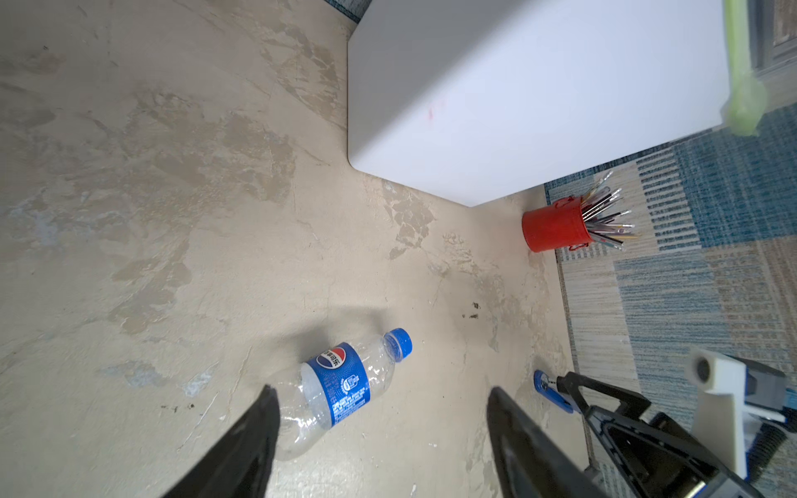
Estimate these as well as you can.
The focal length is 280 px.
[request] How far forward is the blue label seen at (338, 369), measured from the fingertips along where the gripper points? Use meters.
[reply] Roughly 0.111 metres ahead of the tips.
[request] Which way to the blue cap seen at (397, 334) from the tool tip, left or right?
[reply] It's right for the blue cap seen at (397, 334).
[request] Is the blue label seen at (338, 369) rightward of where the gripper currently is?
[reply] No.
